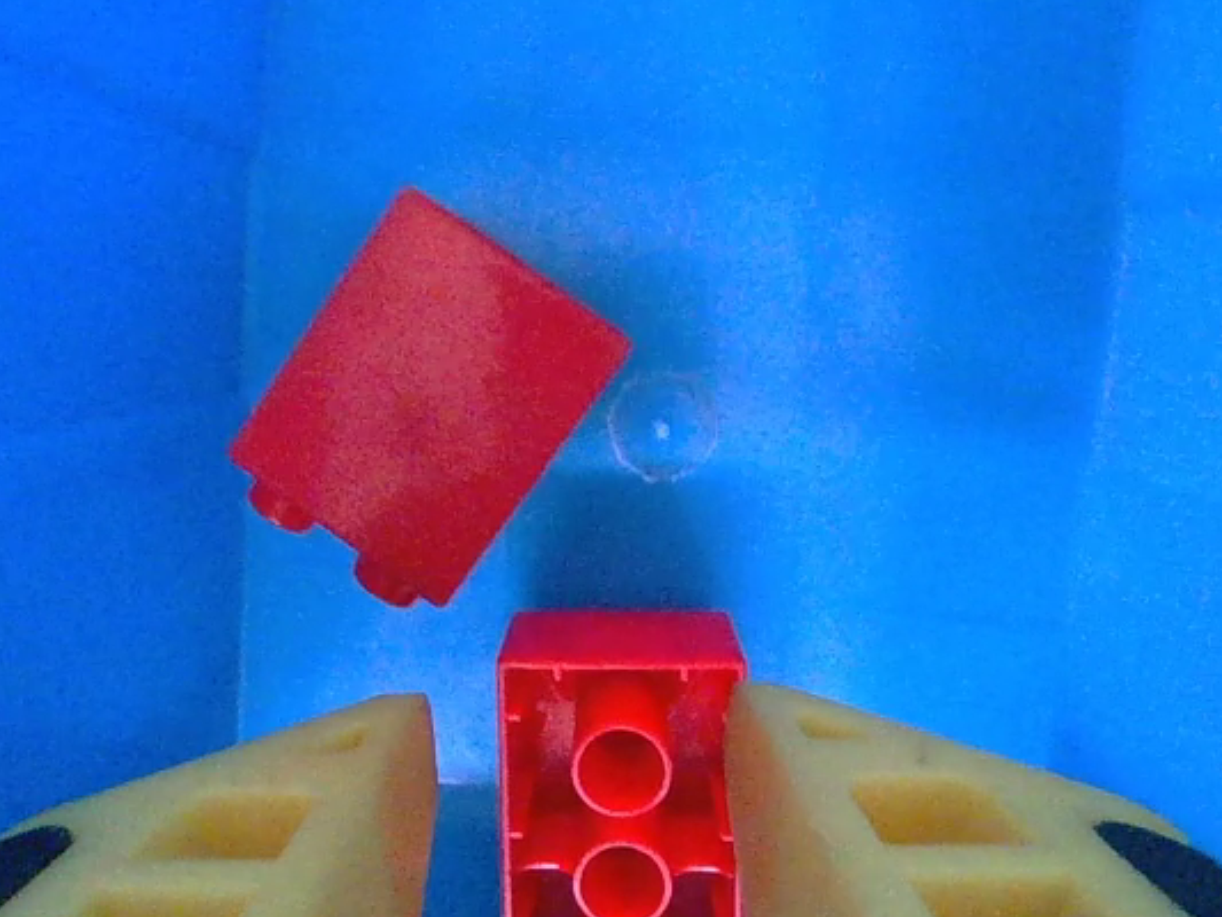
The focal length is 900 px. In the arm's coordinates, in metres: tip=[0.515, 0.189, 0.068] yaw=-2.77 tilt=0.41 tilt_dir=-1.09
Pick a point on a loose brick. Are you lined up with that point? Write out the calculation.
Loose brick: at (429, 393)
Spot straight below the gripper: (587, 674)
Error right in the picture ≈ -0.018 m
Error up in the picture ≈ 0.036 m
Picture right, in the arm's axes = (cos(yaw), sin(yaw)) = (cos(-2.77), sin(-2.77)) = (-0.932, -0.363)
Picture up, in the arm's axes = (-sin(yaw), cos(yaw)) = (0.363, -0.932)
Move = error right · picture right + error up · picture up = -0.018 · (-0.932, -0.363) + 0.036 · (0.363, -0.932) = (0.030, -0.027) m
New position = tip + move = (0.515, 0.189) + (0.030, -0.027) = (0.545, 0.162) m
Distance to move = √(0.030² + (-0.027)²) = 0.040 m
Lined up (within 0.02 m)? 0.040 ≥ 0.02, so no
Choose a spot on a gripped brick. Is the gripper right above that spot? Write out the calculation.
Gripped brick: at (620, 828)
Spot straight below the gripper: (587, 674)
Error right in the picture ≈ 0.004 m
Error up in the picture ≈ -0.017 m
Picture right, in the arm's axes = (cos(yaw), sin(yaw)) = (cos(-2.77), sin(-2.77)) = (-0.932, -0.363)
Picture up, in the arm's axes = (-sin(yaw), cos(yaw)) = (0.363, -0.932)
Move = error right · picture right + error up · picture up = 0.004 · (-0.932, -0.363) + (-0.017) · (0.363, -0.932) = (-0.010, 0.014) m
New position = tip + move = (0.515, 0.189) + (-0.010, 0.014) = (0.505, 0.203) m
Distance to move = √((-0.010)² + 0.014²) = 0.017 m
Lined up (within 0.02 m)? 0.017 < 0.02, so yes
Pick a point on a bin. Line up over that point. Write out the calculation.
Bin: at (936, 186)
Spot straight below the gripper: (587, 674)
Error right in the picture ≈ 0.050 m
Error up in the picture ≈ 0.063 m
Picture right, in the arm's axes = (cos(yaw), sin(yaw)) = (cos(-2.77), sin(-2.77)) = (-0.932, -0.363)
Picture up, in the arm's axes = (-sin(yaw), cos(yaw)) = (0.363, -0.932)
Move = error right · picture right + error up · picture up = 0.050 · (-0.932, -0.363) + 0.063 · (0.363, -0.932) = (-0.024, -0.077) m
New position = tip + move = (0.515, 0.189) + (-0.024, -0.077) = (0.491, 0.112) m
Distance to move = √((-0.024)² + (-0.077)²) = 0.081 m
Already lined up (within 0.02 m)? 0.081 ≥ 0.02, so no
